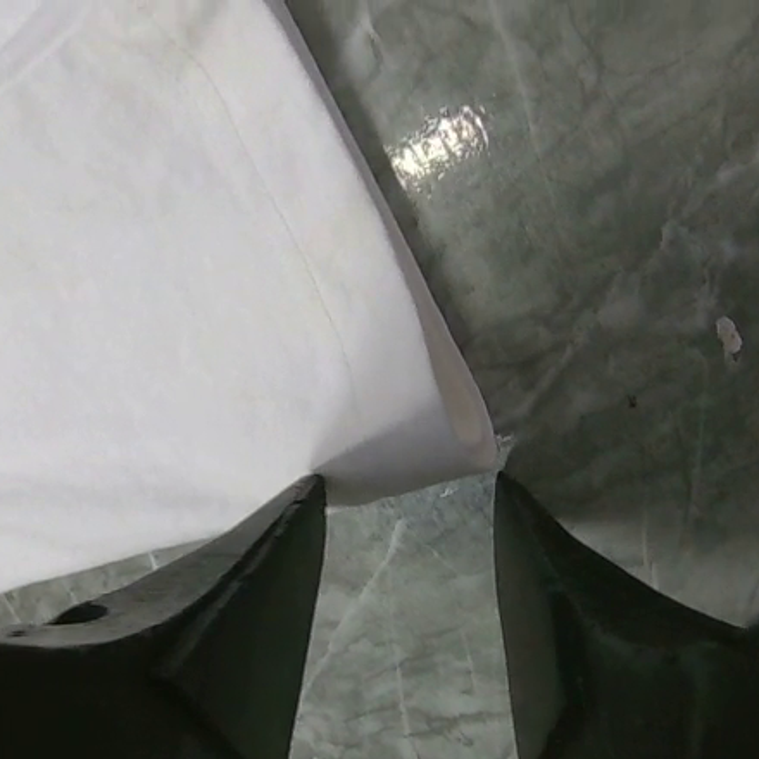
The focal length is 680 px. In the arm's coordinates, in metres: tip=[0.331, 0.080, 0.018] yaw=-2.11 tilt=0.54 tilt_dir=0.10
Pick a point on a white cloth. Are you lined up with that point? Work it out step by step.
White cloth: at (150, 309)
Going straight down, the gripper lands at: (416, 481)
Offset right in the image ≈ -0.067 m
Offset up in the image ≈ 0.034 m
Image right, in the arm's axes = (cos(yaw), sin(yaw)) = (cos(-2.11), sin(-2.11)) = (-0.513, -0.858)
Image up, in the arm's axes = (-sin(yaw), cos(yaw)) = (0.858, -0.513)
Move = offset right * image right + offset up * image up = -0.067 * (-0.513, -0.858) + 0.034 * (0.858, -0.513) = (0.064, 0.040) m
New position = tip + move = (0.331, 0.080) + (0.064, 0.040) = (0.395, 0.120) m
Distance to move = sqrt(0.064^2 + 0.040^2) = 0.075 m
Lined up (within 0.02 m)? 0.075 >= 0.02, so no
